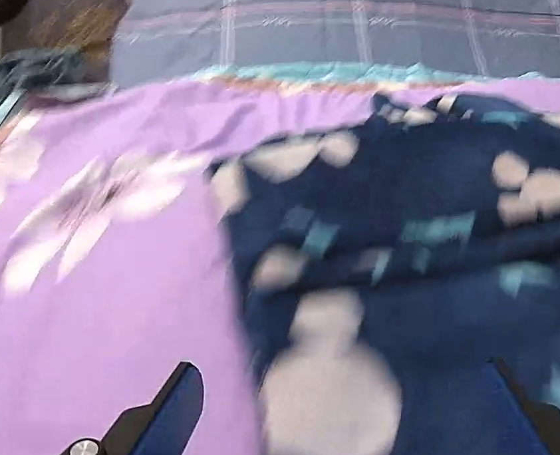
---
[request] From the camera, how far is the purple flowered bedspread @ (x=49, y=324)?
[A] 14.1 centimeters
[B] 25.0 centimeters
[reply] [B]
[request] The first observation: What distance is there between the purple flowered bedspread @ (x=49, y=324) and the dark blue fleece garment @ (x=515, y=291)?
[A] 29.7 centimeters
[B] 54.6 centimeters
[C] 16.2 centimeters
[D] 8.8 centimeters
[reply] [A]
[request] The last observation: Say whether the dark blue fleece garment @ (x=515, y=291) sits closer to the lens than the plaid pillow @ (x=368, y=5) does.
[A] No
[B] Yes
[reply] [B]
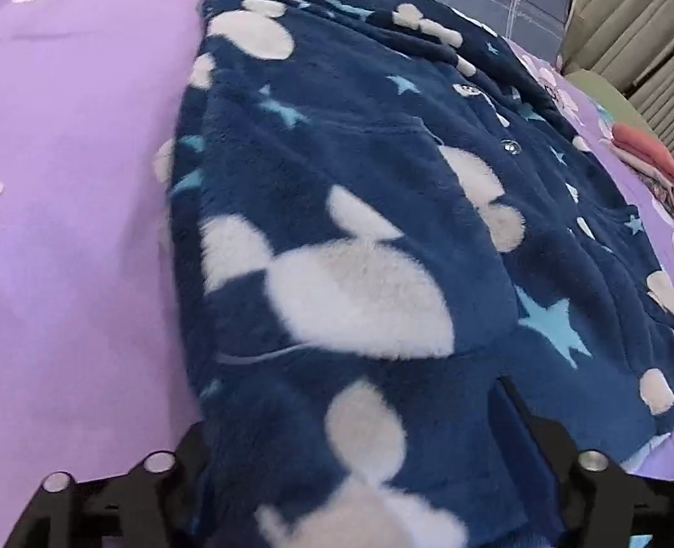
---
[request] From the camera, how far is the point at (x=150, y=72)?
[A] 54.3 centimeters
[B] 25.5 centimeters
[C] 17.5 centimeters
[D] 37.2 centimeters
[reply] [C]
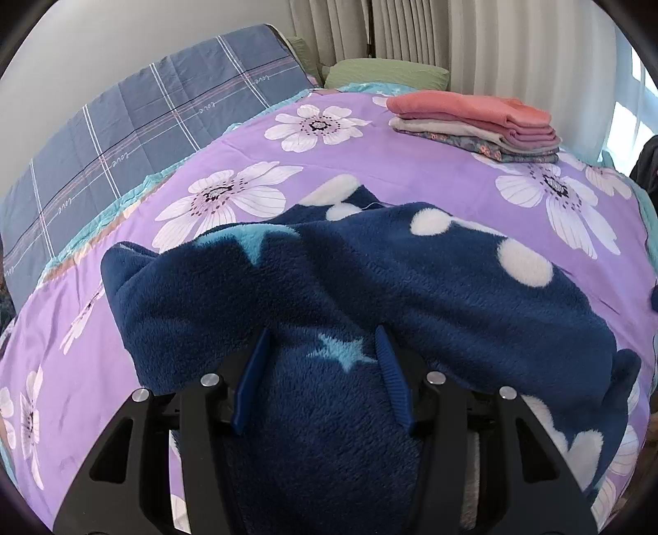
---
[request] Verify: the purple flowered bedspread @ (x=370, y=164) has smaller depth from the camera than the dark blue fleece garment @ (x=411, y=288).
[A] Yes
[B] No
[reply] [B]
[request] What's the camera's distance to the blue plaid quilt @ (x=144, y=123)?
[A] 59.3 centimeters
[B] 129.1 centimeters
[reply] [A]
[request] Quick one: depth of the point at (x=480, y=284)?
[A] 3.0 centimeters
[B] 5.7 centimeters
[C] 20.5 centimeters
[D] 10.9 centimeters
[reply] [D]
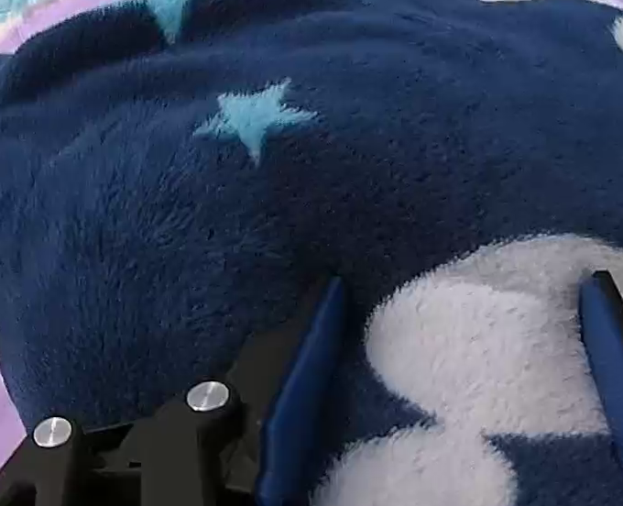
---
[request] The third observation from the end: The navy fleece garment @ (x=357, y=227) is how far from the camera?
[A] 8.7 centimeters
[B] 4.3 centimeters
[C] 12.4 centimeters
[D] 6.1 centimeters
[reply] [C]
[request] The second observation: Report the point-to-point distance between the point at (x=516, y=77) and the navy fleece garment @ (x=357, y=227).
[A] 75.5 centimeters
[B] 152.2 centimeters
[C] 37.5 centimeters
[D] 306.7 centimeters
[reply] [C]
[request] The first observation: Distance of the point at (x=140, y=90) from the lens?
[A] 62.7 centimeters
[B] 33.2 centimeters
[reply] [A]
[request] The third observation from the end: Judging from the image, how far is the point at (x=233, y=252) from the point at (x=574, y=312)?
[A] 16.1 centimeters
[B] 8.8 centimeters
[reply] [A]
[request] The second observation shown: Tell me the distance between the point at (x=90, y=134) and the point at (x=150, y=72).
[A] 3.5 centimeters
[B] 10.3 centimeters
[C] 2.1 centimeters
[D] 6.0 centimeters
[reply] [D]
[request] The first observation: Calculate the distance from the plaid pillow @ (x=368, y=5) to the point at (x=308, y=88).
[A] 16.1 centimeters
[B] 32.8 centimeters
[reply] [B]
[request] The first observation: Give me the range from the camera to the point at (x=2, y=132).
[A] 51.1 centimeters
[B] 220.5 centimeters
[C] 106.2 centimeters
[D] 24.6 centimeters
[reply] [A]
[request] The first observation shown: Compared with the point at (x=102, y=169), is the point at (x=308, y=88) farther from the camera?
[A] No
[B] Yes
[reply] [B]
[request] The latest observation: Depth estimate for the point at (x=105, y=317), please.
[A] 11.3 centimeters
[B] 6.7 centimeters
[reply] [A]
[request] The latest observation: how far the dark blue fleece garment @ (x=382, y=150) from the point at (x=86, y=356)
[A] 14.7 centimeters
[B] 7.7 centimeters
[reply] [B]
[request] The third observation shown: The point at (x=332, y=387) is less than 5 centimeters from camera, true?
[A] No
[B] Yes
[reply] [A]
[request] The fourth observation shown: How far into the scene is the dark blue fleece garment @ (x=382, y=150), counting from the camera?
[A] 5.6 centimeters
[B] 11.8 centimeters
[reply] [B]
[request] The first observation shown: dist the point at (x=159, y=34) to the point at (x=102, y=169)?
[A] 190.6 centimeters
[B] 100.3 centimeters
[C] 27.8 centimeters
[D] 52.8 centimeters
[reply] [D]
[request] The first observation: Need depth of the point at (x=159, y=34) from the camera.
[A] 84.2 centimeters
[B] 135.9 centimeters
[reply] [A]
